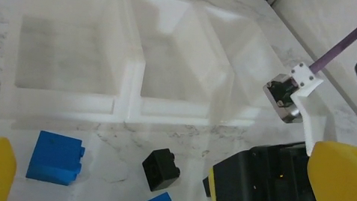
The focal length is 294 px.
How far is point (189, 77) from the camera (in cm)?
41.5
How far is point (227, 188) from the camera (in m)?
0.25
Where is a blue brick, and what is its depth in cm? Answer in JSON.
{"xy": [55, 157], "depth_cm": 25.1}
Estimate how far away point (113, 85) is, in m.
0.32
